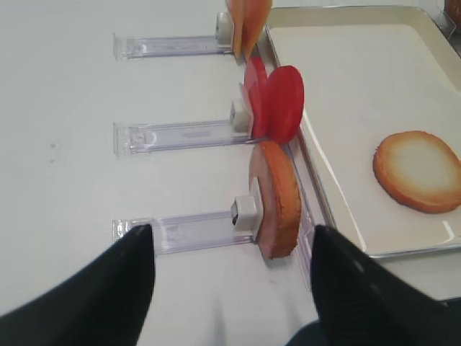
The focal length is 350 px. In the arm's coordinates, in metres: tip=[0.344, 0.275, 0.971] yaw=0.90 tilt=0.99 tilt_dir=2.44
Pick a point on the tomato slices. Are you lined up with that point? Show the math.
Tomato slices: pixel (274, 101)
Spot straight below the gripper: (220, 337)
Error right in the image ≈ 0.049 m
Error up in the image ≈ 0.200 m
Image right, in the arm's axes = (cos(yaw), sin(yaw)) = (cos(0.90), sin(0.90)) = (0.622, 0.783)
Image up, in the arm's axes = (-sin(yaw), cos(yaw)) = (-0.783, 0.622)
Move = error right × image right + error up × image up = 0.049 × (0.622, 0.783) + 0.200 × (-0.783, 0.622) = (-0.126, 0.163) m
New position = tip + move = (0.344, 0.275) + (-0.126, 0.163) = (0.218, 0.438) m
Length of the move = √((-0.126)² + 0.163²) = 0.206 m
Lined up (within 0.02 m)? 0.206 ≥ 0.02, so no
